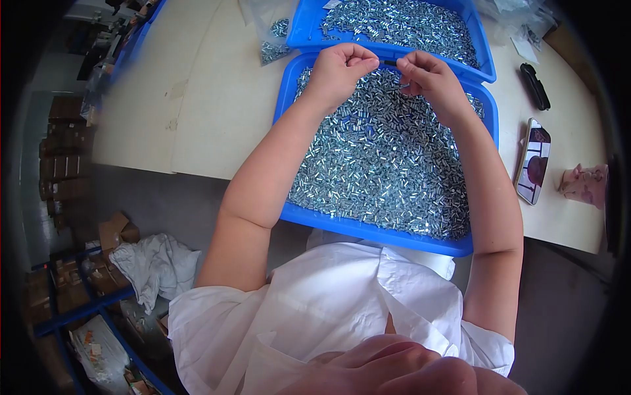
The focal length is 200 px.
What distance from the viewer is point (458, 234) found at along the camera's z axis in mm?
273

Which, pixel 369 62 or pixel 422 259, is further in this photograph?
pixel 422 259

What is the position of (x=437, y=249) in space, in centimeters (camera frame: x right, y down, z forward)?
(20.3, 7.0, 27.6)

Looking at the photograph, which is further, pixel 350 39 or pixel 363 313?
pixel 350 39

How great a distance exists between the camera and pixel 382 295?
0.205 meters

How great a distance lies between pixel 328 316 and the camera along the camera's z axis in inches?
7.39

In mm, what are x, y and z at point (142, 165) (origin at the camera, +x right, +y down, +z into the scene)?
(-582, -140, 508)

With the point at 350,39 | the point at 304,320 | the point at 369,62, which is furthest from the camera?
the point at 350,39

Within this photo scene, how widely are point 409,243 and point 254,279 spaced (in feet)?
0.763

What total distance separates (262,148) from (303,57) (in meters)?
0.195

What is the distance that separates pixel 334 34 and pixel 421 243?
1.366 ft

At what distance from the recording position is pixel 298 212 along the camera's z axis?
1.135 feet

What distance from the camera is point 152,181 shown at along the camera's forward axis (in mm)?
1523

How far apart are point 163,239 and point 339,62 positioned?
194.7cm

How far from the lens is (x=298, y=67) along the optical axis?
0.967 ft

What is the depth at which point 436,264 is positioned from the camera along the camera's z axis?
1.252ft

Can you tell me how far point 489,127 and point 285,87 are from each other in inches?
14.26

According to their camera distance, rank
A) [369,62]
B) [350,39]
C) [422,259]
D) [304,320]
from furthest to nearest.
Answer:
[422,259] → [350,39] → [369,62] → [304,320]

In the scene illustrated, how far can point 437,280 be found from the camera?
0.229m

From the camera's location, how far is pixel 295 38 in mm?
295

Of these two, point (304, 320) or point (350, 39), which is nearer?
point (304, 320)

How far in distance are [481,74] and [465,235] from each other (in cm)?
29.5

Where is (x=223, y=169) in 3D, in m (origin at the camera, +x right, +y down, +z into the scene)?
(-0.186, -0.078, 0.400)
